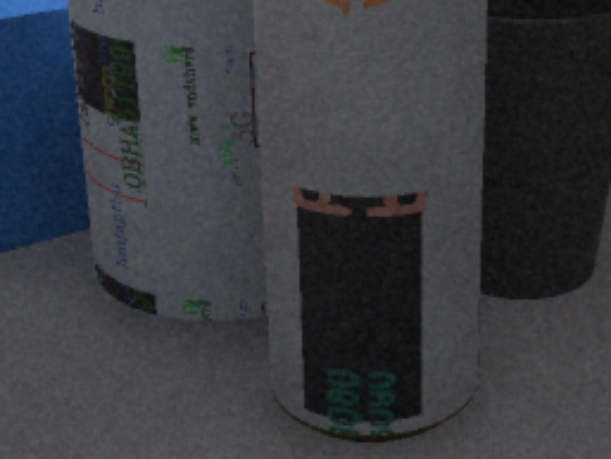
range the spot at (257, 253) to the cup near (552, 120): 3.5 inches
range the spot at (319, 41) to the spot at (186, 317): 4.6 inches
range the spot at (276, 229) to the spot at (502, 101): 3.1 inches
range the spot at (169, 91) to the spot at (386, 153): 3.0 inches
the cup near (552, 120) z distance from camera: 13.4 inches
